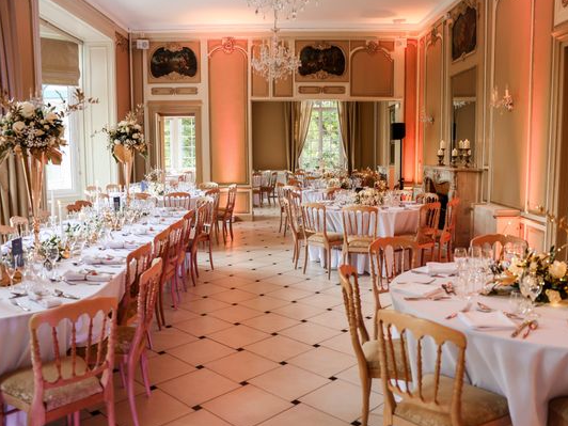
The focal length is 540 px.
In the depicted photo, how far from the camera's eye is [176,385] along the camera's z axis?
13.2ft

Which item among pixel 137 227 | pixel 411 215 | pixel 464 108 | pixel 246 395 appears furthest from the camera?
pixel 464 108

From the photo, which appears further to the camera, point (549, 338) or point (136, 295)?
point (136, 295)

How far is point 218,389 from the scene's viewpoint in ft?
13.0

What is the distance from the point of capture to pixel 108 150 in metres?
10.6

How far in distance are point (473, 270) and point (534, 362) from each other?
904mm

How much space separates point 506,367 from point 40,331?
96.3 inches

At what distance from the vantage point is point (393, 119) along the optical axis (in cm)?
1469

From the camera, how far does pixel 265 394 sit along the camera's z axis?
388cm

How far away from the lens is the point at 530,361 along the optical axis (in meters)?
2.49

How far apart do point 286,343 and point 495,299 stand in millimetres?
2189

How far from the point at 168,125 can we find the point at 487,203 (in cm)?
764

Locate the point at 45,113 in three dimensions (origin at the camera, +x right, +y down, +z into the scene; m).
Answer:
(-1.95, -0.81, 4.35)

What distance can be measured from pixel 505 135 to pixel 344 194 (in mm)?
2456

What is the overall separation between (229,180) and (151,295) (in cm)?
925

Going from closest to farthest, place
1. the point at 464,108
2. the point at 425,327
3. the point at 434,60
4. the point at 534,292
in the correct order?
1. the point at 425,327
2. the point at 534,292
3. the point at 464,108
4. the point at 434,60

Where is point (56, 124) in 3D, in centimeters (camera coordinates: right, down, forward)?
(-188, -73, 439)

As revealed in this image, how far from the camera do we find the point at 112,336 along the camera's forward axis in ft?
9.48

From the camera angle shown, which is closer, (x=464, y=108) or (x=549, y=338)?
(x=549, y=338)

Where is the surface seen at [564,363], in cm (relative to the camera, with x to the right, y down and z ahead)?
(128, 69, 246)

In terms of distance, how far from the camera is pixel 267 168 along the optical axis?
17544 mm

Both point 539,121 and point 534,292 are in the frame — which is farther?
point 539,121

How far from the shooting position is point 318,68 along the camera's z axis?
12.1 meters
